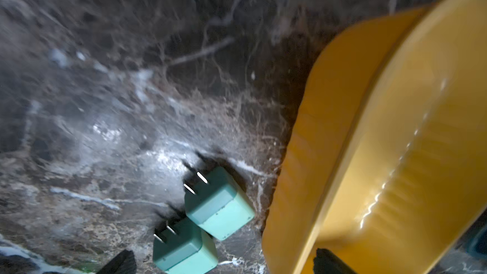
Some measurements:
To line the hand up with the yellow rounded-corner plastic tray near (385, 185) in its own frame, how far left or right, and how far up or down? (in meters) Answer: 0.183 to the right / 0.039 down
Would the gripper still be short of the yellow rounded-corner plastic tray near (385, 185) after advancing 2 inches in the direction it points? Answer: yes
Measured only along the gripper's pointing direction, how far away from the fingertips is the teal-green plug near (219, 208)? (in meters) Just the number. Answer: 0.045
